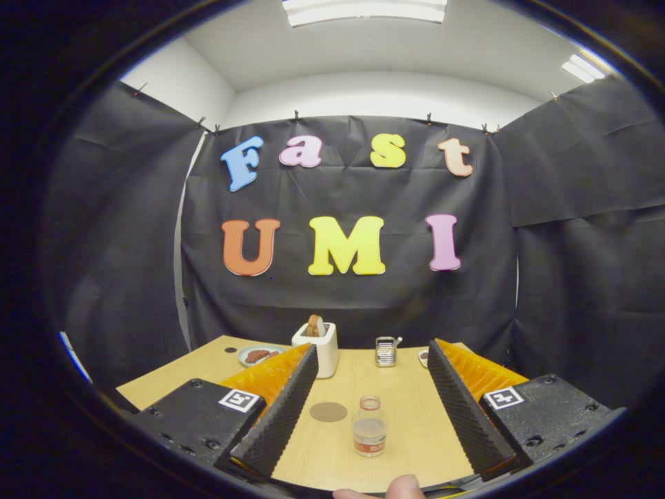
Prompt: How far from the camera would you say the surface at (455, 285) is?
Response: ~36.6 inches

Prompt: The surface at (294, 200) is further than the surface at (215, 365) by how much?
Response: ~17.8 inches

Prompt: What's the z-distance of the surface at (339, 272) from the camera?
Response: ~39.9 inches

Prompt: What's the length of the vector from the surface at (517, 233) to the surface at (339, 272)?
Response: ~37.2 inches

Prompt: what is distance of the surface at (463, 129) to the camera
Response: ~42.4 inches

